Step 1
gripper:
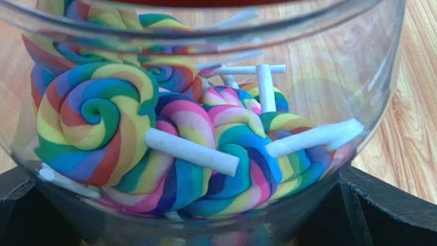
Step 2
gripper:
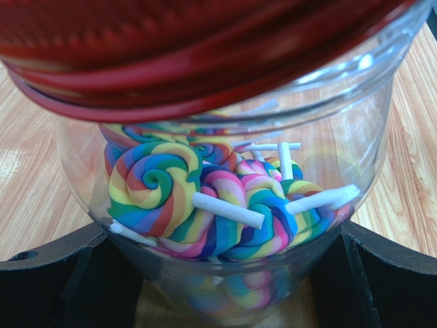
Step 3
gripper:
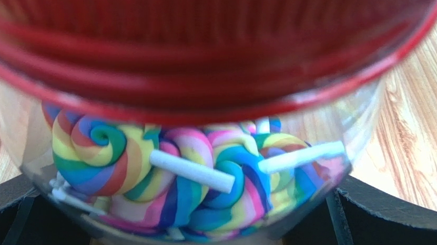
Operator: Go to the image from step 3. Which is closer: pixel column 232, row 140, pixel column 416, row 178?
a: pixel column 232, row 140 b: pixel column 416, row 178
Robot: a
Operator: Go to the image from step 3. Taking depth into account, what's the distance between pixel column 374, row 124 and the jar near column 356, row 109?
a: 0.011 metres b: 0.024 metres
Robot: a
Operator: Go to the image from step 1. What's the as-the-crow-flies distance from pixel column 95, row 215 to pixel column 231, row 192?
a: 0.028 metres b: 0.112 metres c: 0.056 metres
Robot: a
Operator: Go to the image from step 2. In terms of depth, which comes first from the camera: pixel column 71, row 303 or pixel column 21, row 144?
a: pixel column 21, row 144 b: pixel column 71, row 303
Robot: b
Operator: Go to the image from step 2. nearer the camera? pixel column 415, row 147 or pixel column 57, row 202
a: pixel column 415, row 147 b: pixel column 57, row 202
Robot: b
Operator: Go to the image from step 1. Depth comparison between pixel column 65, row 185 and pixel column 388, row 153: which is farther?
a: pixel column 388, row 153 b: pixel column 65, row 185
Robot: a
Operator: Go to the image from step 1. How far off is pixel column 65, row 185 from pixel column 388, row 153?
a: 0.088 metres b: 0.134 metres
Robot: b
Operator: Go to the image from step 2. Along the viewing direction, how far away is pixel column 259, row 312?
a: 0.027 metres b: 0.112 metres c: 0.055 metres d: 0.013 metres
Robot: b
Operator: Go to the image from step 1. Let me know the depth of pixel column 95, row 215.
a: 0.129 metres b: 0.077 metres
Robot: b
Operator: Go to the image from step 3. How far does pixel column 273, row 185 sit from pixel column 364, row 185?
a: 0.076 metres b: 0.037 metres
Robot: b
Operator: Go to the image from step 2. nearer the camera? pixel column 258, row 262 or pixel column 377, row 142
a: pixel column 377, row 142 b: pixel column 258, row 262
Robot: b
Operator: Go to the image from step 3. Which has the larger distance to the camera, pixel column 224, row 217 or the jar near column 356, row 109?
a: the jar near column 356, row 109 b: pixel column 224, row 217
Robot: a
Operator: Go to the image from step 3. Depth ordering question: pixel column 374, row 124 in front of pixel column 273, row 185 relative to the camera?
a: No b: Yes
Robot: a
